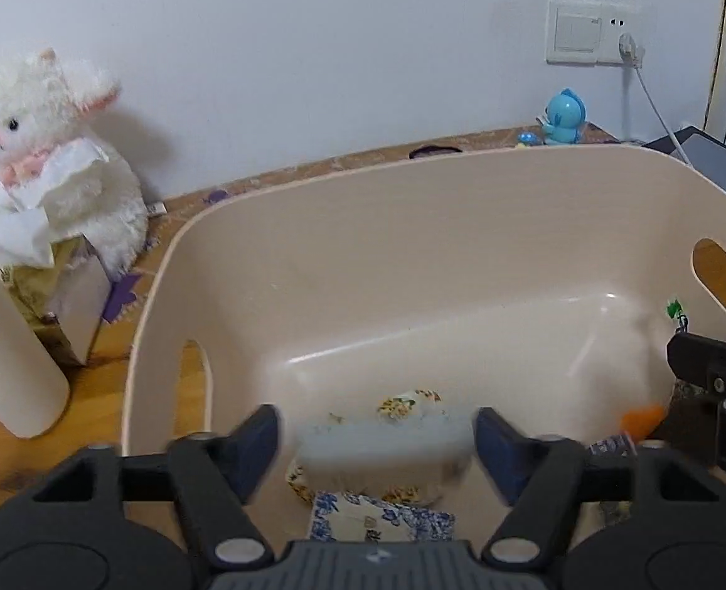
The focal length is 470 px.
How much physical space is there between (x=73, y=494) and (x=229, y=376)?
17.3 cm

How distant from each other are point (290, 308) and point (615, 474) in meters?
0.226

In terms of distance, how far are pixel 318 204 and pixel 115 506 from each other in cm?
20.0

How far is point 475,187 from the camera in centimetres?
25.9

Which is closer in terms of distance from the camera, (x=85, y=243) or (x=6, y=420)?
(x=6, y=420)

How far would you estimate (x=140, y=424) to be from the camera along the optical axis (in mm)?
140

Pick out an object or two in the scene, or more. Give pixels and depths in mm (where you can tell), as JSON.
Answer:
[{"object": "blue figurine", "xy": [563, 116], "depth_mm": 491}, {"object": "tissue box", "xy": [58, 294], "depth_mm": 304}, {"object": "beige bin", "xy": [440, 187], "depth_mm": 256}, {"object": "white box", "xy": [381, 447]}, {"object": "plush lamb", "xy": [58, 169], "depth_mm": 325}, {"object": "blue-and-white tissue pack", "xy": [378, 520]}]

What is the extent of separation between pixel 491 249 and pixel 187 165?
37.1cm

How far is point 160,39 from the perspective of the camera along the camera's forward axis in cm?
39.5

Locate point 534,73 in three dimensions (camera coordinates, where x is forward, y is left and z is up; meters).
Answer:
(0.534, -0.222, 0.291)

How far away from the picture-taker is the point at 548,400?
0.861ft

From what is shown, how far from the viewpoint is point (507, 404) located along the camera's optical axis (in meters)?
0.264

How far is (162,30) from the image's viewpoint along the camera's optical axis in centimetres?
38.9

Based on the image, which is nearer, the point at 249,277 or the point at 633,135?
the point at 249,277

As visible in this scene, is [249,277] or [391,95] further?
[391,95]

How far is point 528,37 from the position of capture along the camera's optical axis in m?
0.499

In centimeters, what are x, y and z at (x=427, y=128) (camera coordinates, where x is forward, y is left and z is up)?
(55.1, -7.9, 20.7)

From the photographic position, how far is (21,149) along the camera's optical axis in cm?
31.4
